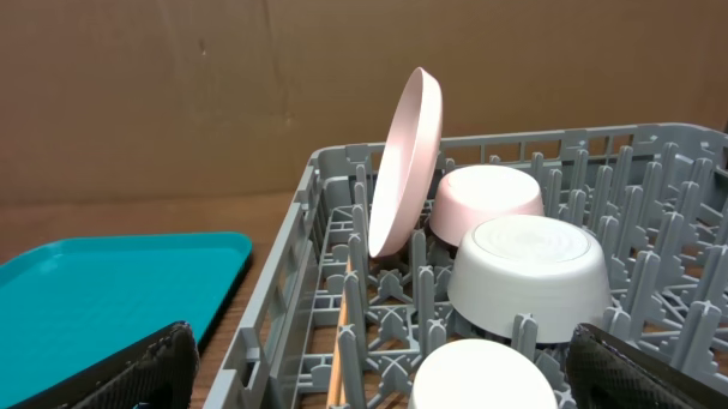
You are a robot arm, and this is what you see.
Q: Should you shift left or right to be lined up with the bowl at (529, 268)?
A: right
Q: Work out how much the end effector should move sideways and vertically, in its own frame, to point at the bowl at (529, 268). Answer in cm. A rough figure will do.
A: 9 cm to the right, then 7 cm down
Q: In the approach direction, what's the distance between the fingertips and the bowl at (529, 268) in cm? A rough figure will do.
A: roughly 14 cm
